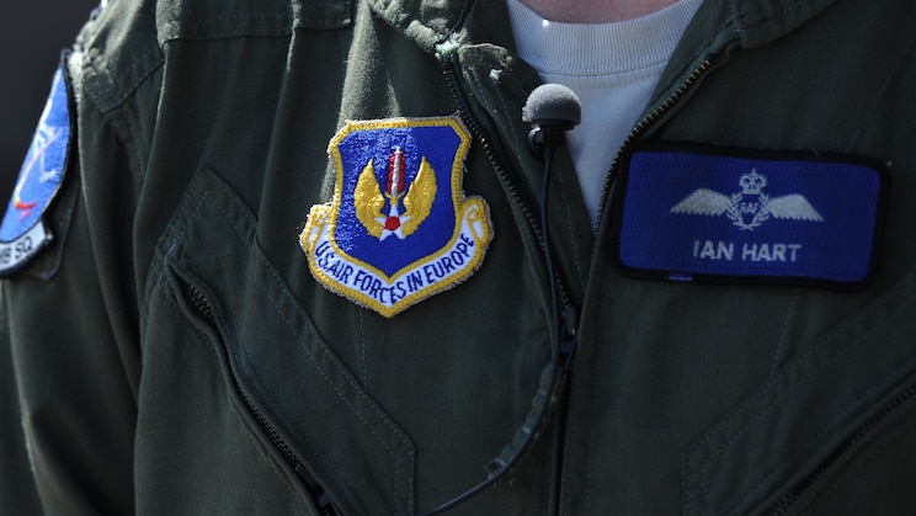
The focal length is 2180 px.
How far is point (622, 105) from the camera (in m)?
0.857
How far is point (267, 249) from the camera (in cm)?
88.2
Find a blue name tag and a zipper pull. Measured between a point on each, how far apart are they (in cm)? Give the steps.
Blue name tag: at (749, 217), depth ≈ 81.8 cm
Zipper pull: at (569, 338), depth ≈ 82.4 cm
Offset in the image plane ≈ 8.1 cm
Depth offset = 82.4 − 81.8 = 0.6 cm
Total distance = √(offset in the image plane² + depth offset²) = √(8.1² + 0.6²) = 8.1 cm
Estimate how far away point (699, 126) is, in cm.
82.8
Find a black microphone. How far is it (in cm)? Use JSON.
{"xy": [550, 115], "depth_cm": 82.2}
